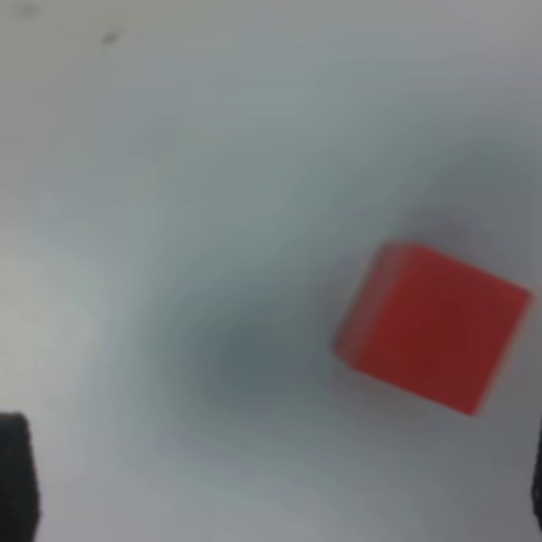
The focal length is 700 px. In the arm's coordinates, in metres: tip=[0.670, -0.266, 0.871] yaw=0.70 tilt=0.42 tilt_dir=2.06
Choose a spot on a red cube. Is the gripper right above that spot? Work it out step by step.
Red cube: at (430, 326)
Spot straight below the gripper: (227, 357)
Error right in the image ≈ 0.057 m
Error up in the image ≈ 0.013 m
Image right, in the arm's axes = (cos(yaw), sin(yaw)) = (cos(0.70), sin(0.70)) = (0.765, 0.644)
Image up, in the arm's axes = (-sin(yaw), cos(yaw)) = (-0.644, 0.765)
Move = error right * image right + error up * image up = 0.057 * (0.765, 0.644) + 0.013 * (-0.644, 0.765) = (0.035, 0.047) m
New position = tip + move = (0.670, -0.266) + (0.035, 0.047) = (0.705, -0.219) m
Distance to move = sqrt(0.035^2 + 0.047^2) = 0.059 m
Lined up (within 0.02 m)? 0.059 >= 0.02, so no
